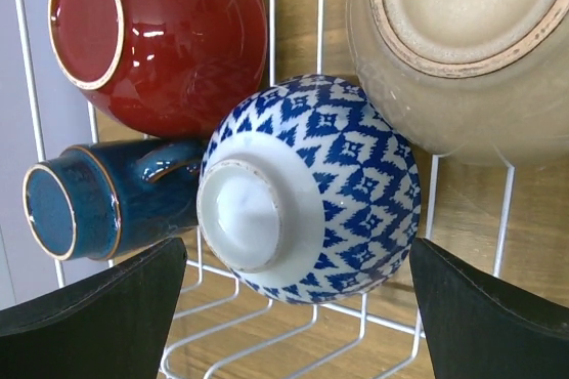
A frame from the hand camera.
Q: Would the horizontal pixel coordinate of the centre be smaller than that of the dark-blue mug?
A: No
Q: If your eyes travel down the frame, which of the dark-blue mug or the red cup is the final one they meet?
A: The dark-blue mug
